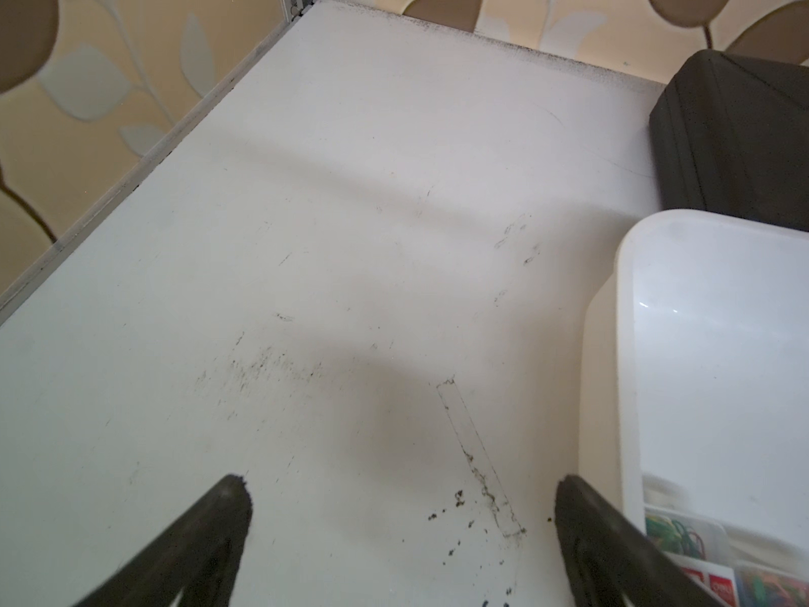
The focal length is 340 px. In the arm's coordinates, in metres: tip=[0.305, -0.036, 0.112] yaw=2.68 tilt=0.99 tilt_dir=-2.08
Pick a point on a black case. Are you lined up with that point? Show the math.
Black case: pixel (770, 137)
Going straight down, the gripper lands at: (388, 501)
Offset right in the image ≈ 0.254 m
Offset up in the image ≈ 0.204 m
Image right, in the arm's axes = (cos(yaw), sin(yaw)) = (cos(2.68), sin(2.68)) = (-0.895, 0.445)
Image up, in the arm's axes = (-sin(yaw), cos(yaw)) = (-0.445, -0.895)
Move = offset right × image right + offset up × image up = 0.254 × (-0.895, 0.445) + 0.204 × (-0.445, -0.895) = (-0.318, -0.070) m
New position = tip + move = (0.305, -0.036) + (-0.318, -0.070) = (-0.013, -0.106) m
Distance to move = √((-0.318)² + (-0.070)²) = 0.326 m
Lined up (within 0.02 m)? 0.326 ≥ 0.02, so no
